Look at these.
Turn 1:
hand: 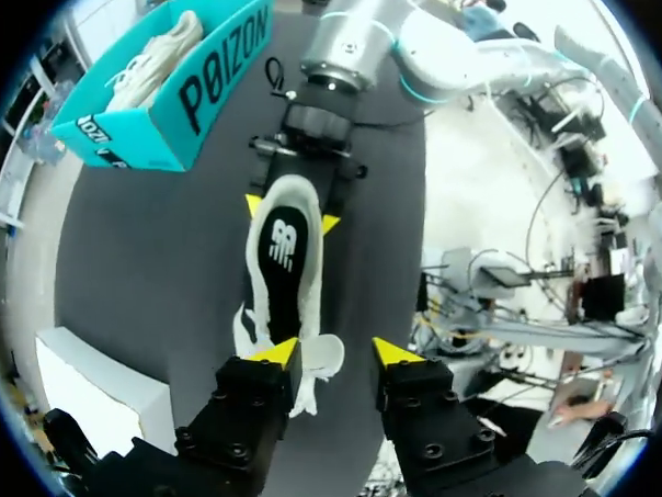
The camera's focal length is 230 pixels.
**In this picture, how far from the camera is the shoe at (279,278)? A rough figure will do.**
About 0.28 m.

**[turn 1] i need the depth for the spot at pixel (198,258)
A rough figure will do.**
About 0.29 m.

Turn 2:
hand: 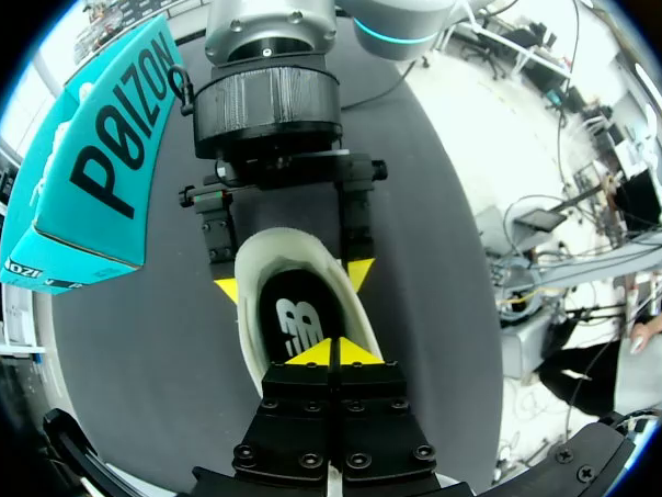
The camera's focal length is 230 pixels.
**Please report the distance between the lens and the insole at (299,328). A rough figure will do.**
About 0.16 m.

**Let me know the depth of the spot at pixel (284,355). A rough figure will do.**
About 0.16 m.

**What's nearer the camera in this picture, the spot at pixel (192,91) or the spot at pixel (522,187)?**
The spot at pixel (192,91).

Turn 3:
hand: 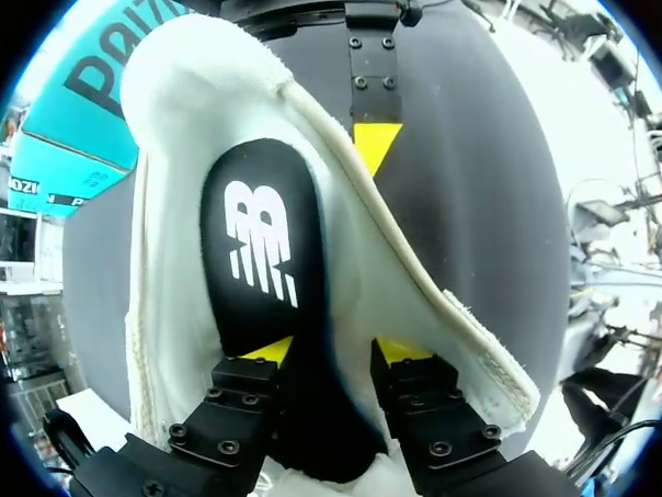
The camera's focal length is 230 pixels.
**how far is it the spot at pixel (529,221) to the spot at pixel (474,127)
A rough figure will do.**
About 0.08 m.

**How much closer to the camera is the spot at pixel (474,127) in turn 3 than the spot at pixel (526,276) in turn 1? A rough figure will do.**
0.76 m.

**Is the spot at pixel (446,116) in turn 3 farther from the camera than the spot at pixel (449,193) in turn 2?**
No.

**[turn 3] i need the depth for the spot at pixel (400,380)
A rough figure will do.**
About 0.07 m.

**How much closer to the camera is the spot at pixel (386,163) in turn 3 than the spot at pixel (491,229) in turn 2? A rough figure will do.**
0.65 m.

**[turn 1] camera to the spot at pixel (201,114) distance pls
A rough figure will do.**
About 0.27 m.

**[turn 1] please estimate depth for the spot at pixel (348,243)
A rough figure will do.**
About 0.34 m.

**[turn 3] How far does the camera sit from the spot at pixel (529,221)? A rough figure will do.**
About 0.12 m.

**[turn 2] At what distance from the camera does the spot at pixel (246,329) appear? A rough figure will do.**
About 0.12 m.

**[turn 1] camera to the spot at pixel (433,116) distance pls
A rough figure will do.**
About 1.44 m.

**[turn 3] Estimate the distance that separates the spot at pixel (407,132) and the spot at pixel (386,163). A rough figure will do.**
About 0.03 m.

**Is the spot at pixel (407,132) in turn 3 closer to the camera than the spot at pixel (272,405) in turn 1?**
No.

